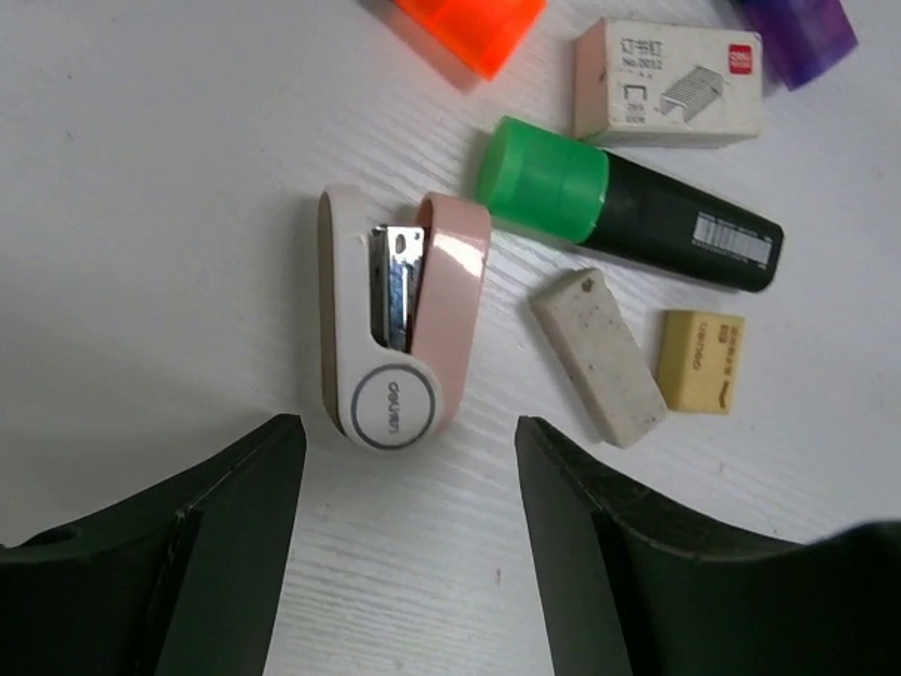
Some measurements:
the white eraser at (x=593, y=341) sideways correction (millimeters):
right by 54
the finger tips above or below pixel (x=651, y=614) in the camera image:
above
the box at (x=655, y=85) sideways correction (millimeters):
right by 69
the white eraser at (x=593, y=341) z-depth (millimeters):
170
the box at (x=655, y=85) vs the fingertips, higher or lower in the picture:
higher
